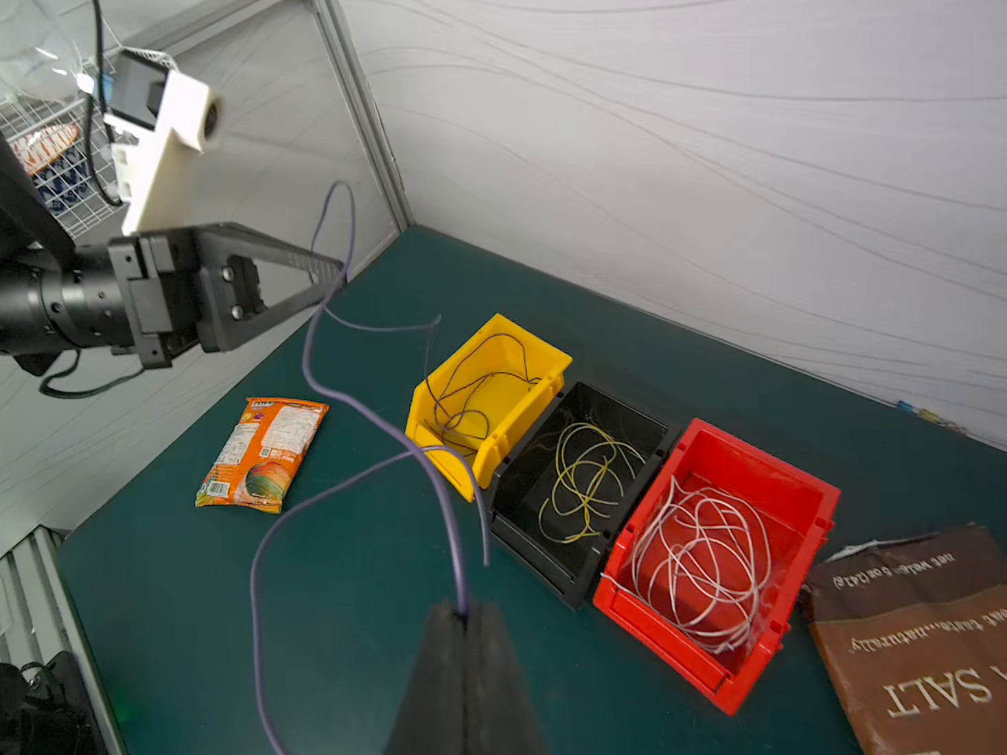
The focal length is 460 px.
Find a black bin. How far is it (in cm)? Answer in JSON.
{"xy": [519, 495], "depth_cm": 50.9}
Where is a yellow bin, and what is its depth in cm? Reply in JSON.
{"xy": [488, 392], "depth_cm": 60.4}
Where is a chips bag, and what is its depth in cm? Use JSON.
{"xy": [259, 461], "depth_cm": 60.6}
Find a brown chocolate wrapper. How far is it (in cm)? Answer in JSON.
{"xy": [968, 693], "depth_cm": 32.8}
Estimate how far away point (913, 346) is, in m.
0.464
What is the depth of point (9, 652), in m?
0.546
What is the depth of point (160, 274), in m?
0.239
